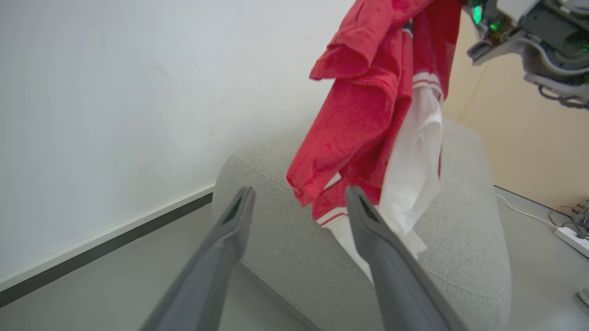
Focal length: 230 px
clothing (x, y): column 368, row 114
